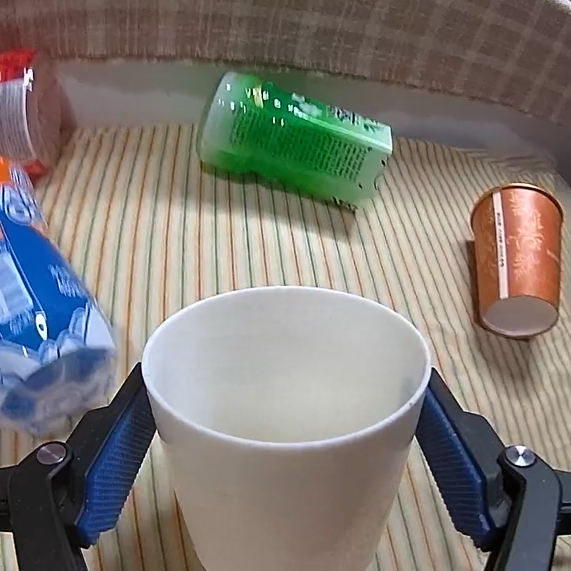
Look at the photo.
In a mirrored copy of the camera image, which side of the orange paper cup @ (516, 221) would the green bottle @ (264, 130) appear on: left or right?
a: left
b: right
b
From the camera's view, the green bottle @ (264, 130) is on which side of the orange paper cup @ (516, 221): right or left?
a: right
b: left
b
